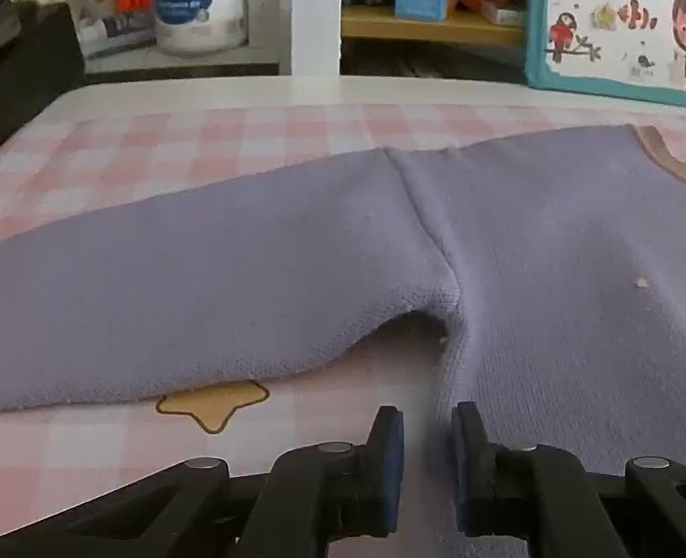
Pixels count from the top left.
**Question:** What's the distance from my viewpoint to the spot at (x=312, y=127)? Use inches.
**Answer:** 14.6 inches.

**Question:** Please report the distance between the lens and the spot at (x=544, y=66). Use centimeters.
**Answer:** 45.2 centimeters.

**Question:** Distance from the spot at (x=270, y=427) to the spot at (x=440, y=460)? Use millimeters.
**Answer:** 51 millimeters.

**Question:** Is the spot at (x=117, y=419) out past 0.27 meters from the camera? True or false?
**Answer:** False.

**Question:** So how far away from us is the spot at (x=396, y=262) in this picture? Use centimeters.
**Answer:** 20.5 centimeters.

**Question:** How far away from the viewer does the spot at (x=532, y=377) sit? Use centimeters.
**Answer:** 17.0 centimeters.

